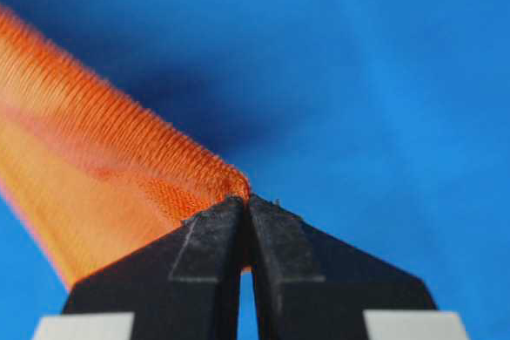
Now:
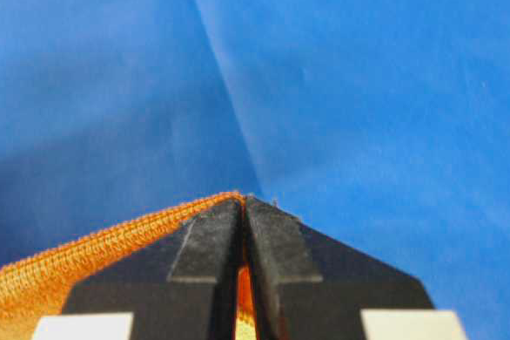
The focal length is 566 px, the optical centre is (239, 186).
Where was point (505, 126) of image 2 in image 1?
out of view
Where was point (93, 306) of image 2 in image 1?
on the gripper
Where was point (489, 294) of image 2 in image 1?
out of view
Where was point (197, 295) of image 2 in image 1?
on the gripper
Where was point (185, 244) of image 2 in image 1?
on the gripper
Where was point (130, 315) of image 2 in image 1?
on the gripper
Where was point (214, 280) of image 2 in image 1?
on the gripper
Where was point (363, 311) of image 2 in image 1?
on the gripper
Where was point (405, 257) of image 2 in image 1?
out of view
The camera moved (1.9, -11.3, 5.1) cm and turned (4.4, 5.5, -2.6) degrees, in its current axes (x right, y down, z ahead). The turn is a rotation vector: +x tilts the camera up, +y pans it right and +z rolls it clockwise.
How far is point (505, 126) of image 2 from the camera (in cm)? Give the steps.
Match in image 1: out of view, so can't triangulate
Estimated depth ≈ 29.9 cm
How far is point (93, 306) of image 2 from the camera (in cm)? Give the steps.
Match in image 1: it moves with the camera, so can't triangulate
Estimated depth ≈ 8.0 cm
